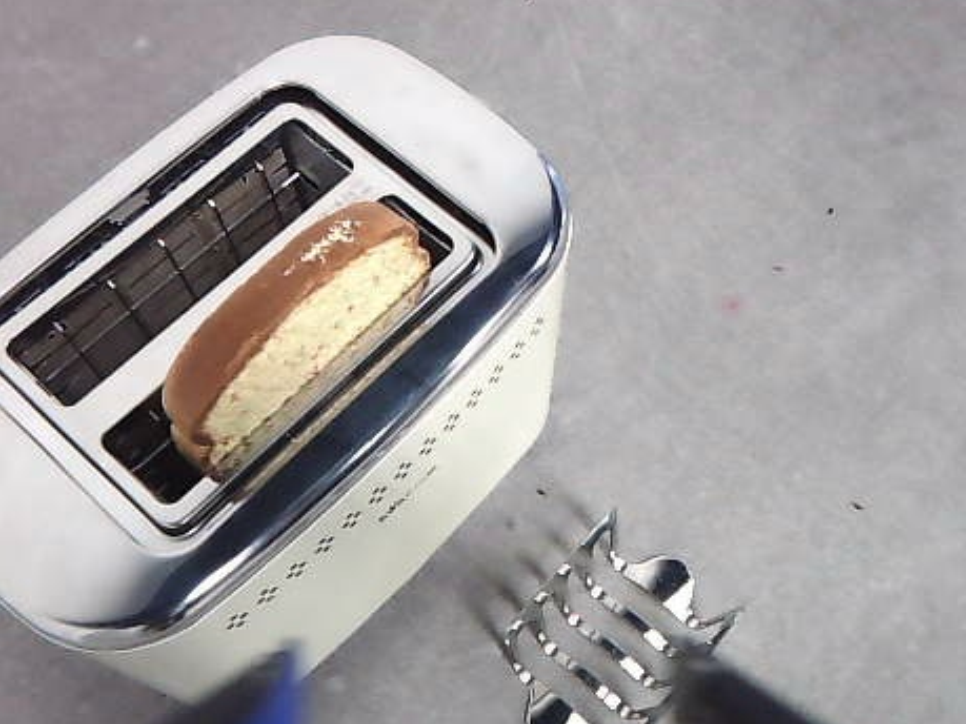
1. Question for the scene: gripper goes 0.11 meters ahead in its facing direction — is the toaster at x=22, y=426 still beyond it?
Yes.
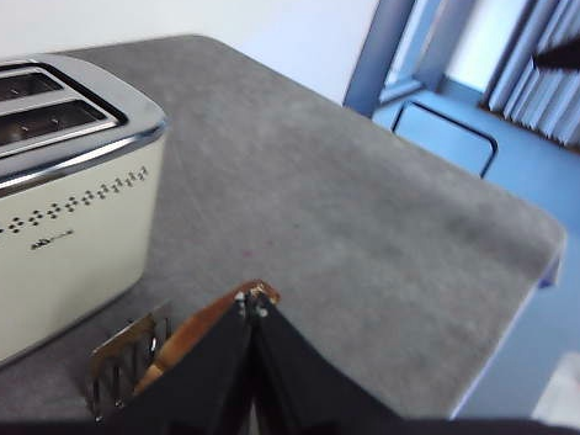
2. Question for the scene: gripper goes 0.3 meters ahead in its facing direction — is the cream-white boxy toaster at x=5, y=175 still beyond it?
No.
